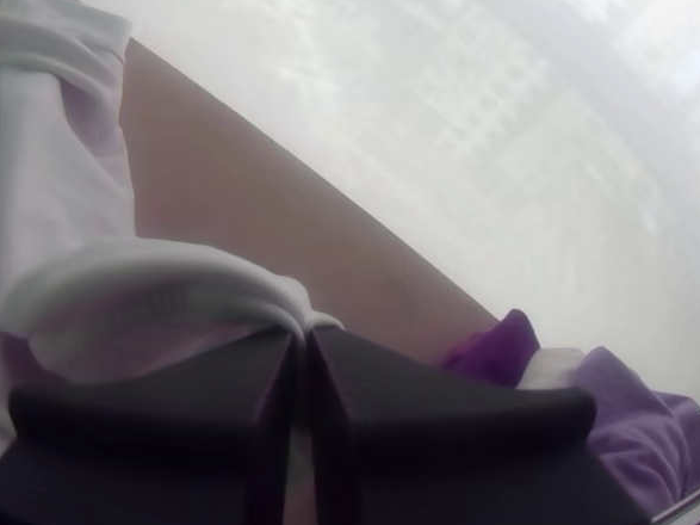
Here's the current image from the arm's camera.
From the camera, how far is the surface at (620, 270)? around 17.3 in
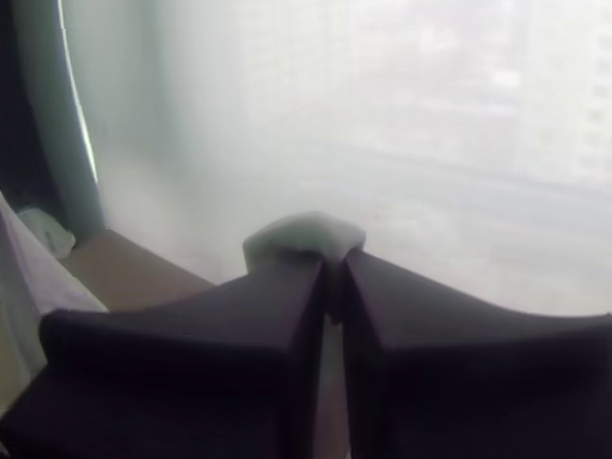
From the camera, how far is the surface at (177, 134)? around 36.3 in
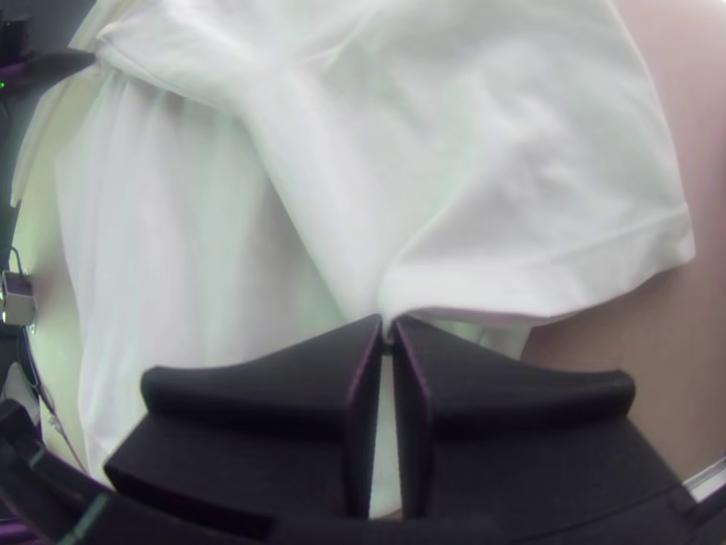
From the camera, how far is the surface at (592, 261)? around 4.4 in
